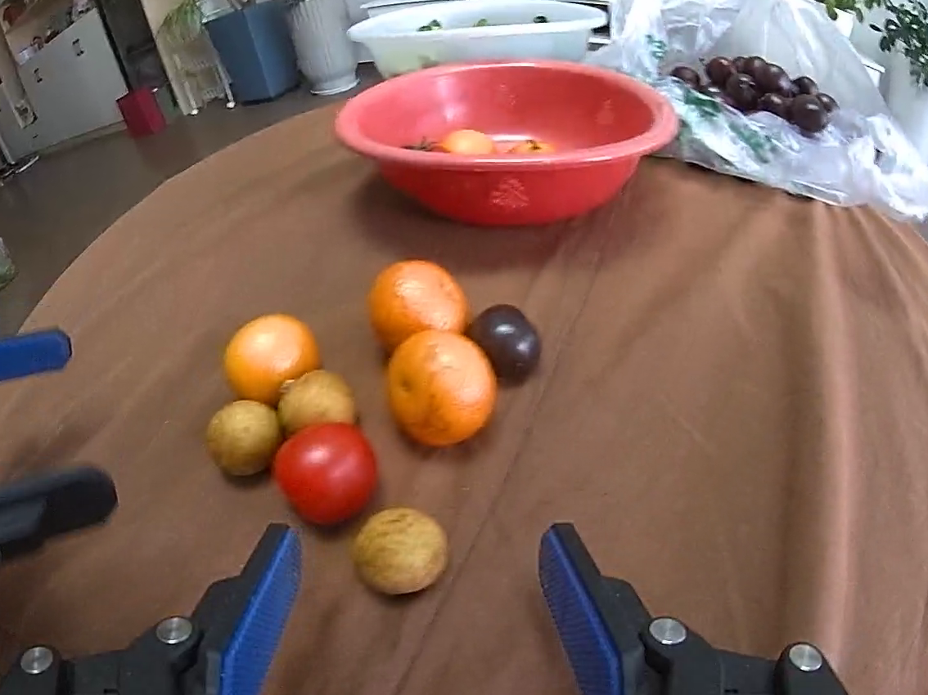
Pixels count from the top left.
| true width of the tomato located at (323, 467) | 0.030 m. |
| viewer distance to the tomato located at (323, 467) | 0.147 m. |
